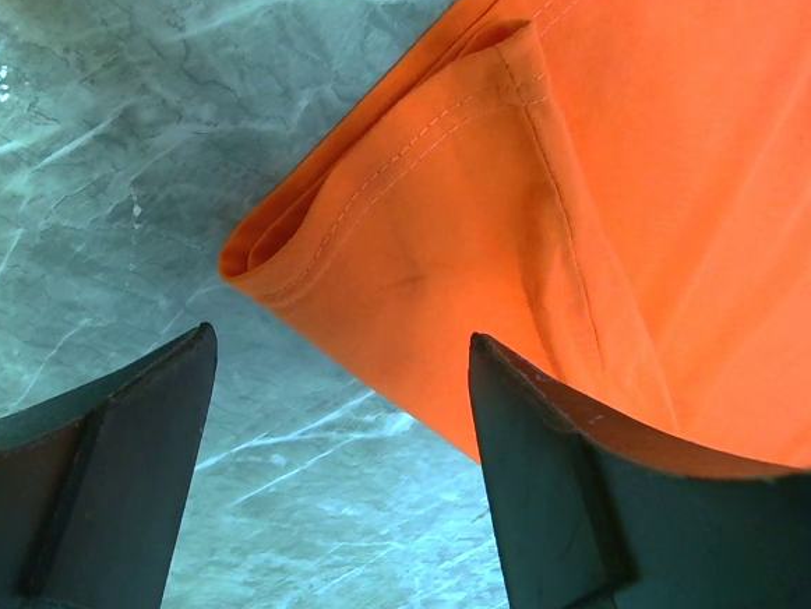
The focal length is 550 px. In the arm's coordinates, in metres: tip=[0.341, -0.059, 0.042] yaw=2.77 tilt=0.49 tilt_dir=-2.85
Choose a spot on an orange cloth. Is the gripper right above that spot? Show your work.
Orange cloth: at (574, 179)
Where the gripper would land: (310, 288)
Gap right in the image ≈ 0.092 m
Gap up in the image ≈ 0.023 m
Image right, in the arm's axes = (cos(yaw), sin(yaw)) = (cos(2.77), sin(2.77)) = (-0.932, 0.363)
Image up, in the arm's axes = (-sin(yaw), cos(yaw)) = (-0.363, -0.932)
Move = gap right × image right + gap up × image up = 0.092 × (-0.932, 0.363) + 0.023 × (-0.363, -0.932) = (-0.094, 0.012) m
Target = tip + move = (0.341, -0.059) + (-0.094, 0.012) = (0.247, -0.047) m
Length of the move = √((-0.094)² + 0.012²) = 0.095 m
Lined up (within 0.02 m)? 0.095 ≥ 0.02, so no
